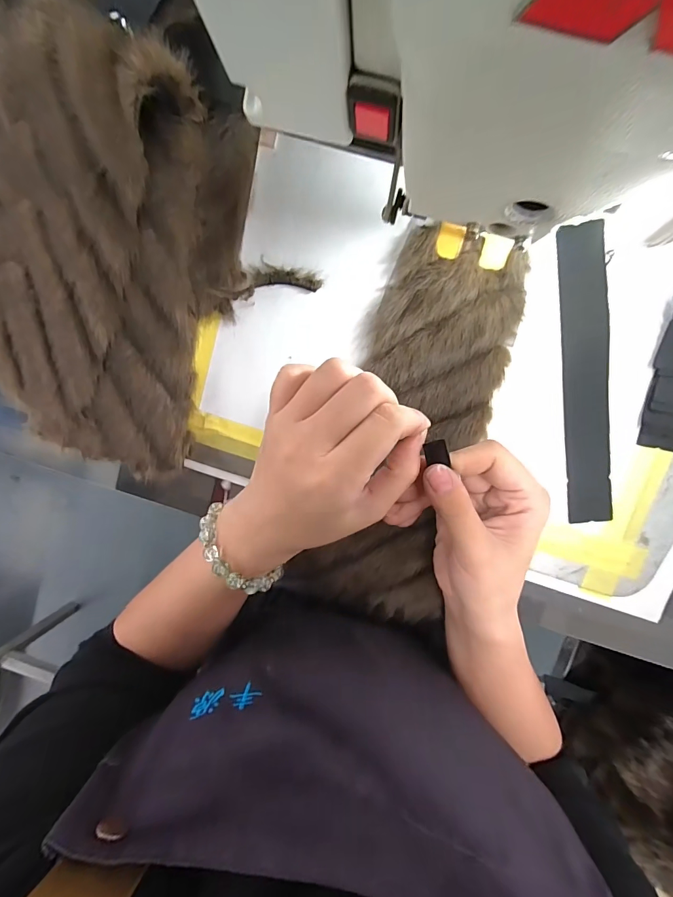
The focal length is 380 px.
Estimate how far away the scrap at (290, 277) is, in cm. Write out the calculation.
Endpoints: (248, 274), (322, 279)
True size: about 5.3 cm
Apparent size = sqrt((322 - 248)^2 + (279 - 274)^2) = 74 px
Distance = focal length * true size / apparent size = 380 * 5.3 / 74 = 27.2 cm
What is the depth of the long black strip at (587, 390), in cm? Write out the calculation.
Endpoints: (580, 223), (593, 522)
True size: about 20.8 cm
Apparent size = sqrt((593 - 580)^2 + (522 - 223)^2) = 299 px
Distance = focal length * true size / apparent size = 380 * 20.8 / 299 = 26.4 cm
